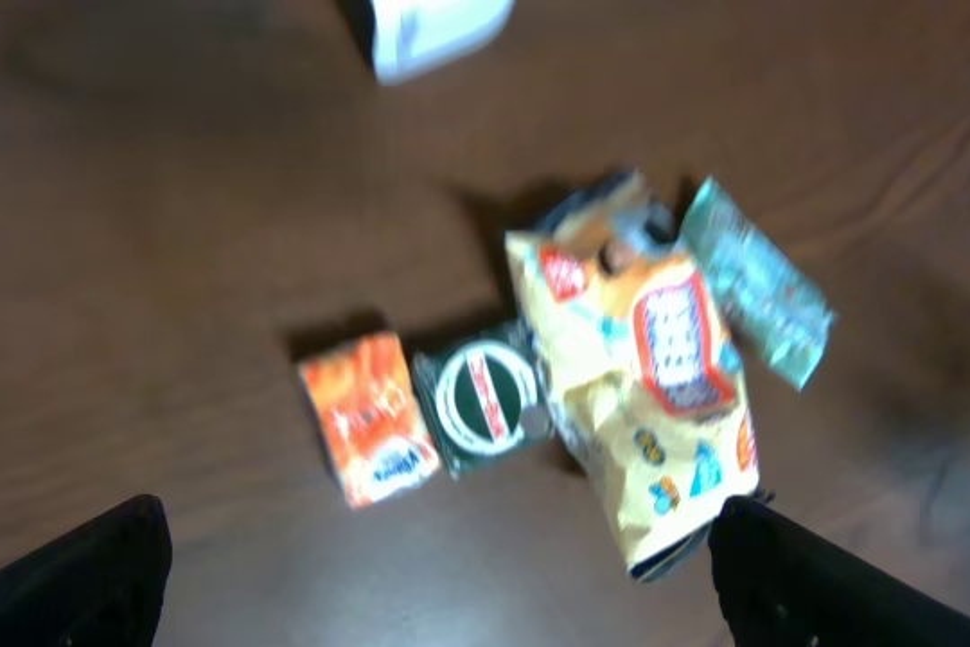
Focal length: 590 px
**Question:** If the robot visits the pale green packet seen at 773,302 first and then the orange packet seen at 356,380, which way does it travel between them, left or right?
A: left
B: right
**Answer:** A

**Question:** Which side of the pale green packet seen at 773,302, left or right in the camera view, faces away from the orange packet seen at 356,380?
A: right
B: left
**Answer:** A

